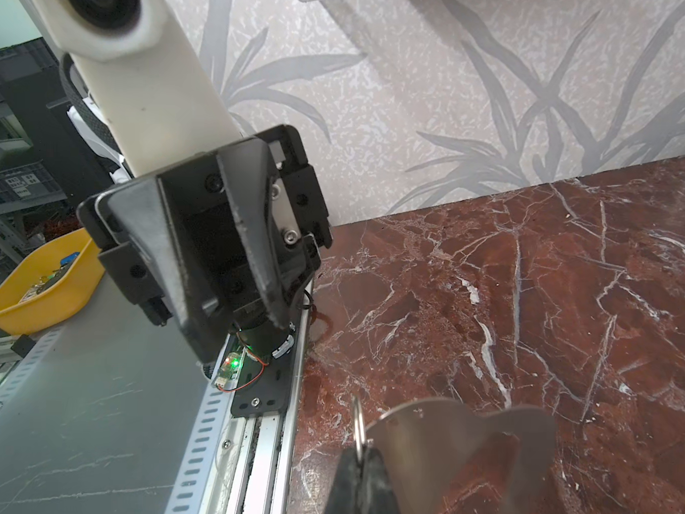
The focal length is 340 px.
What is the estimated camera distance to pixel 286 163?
0.578 ft

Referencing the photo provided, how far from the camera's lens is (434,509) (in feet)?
0.95

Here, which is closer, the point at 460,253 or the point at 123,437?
the point at 123,437

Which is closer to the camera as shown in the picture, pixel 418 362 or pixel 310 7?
pixel 418 362

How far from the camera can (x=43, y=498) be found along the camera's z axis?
39.8cm

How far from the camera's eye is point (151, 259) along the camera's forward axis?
111mm

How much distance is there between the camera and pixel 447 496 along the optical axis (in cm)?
29.8

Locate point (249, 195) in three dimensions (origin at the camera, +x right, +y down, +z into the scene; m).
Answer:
(-0.032, -0.020, 0.122)

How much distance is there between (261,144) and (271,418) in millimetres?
342

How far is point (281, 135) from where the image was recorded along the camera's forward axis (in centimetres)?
17.3

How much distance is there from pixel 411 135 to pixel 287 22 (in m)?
0.26

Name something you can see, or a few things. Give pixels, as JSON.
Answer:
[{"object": "keyring", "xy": [357, 424]}]

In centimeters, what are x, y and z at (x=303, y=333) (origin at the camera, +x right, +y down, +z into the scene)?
(-5.5, 10.2, 48.4)

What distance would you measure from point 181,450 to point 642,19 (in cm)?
84.9

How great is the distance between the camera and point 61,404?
0.50 m

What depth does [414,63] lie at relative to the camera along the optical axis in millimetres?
561

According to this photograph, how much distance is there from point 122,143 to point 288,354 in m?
0.34

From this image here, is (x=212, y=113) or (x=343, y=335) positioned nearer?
(x=212, y=113)
